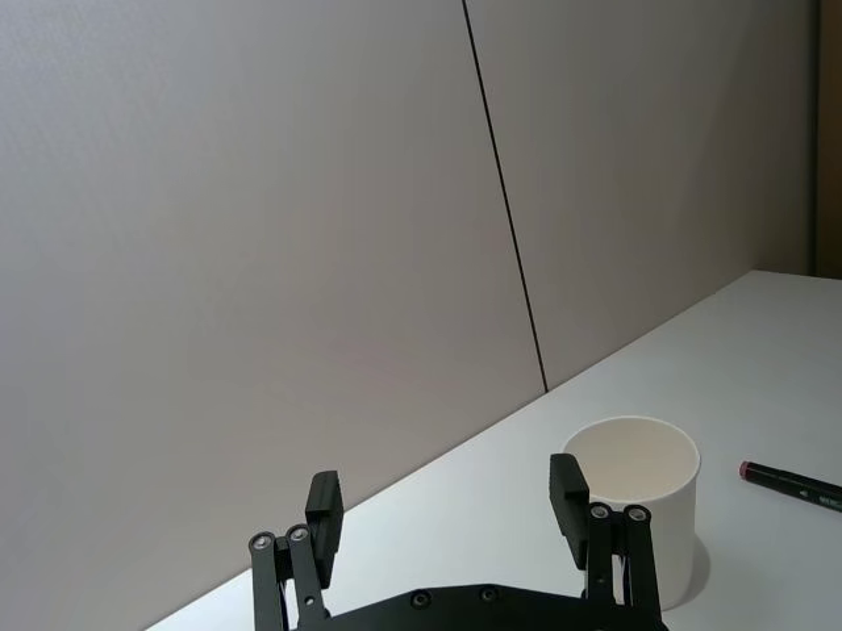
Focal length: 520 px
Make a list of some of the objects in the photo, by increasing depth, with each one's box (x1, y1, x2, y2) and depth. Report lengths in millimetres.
white cup: [564, 417, 701, 610], 357 mm
black marker pen: [739, 461, 842, 513], 380 mm

